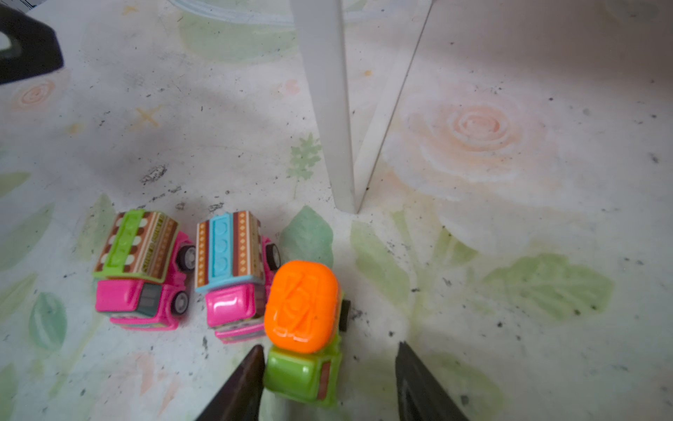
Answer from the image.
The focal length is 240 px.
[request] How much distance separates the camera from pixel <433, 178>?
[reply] About 0.138 m.
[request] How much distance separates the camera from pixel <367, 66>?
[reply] About 0.183 m.
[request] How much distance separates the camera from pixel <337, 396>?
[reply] About 0.101 m.
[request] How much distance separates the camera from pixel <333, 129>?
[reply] About 0.081 m.
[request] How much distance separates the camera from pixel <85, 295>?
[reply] About 0.135 m.
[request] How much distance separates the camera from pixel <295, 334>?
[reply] About 0.079 m.
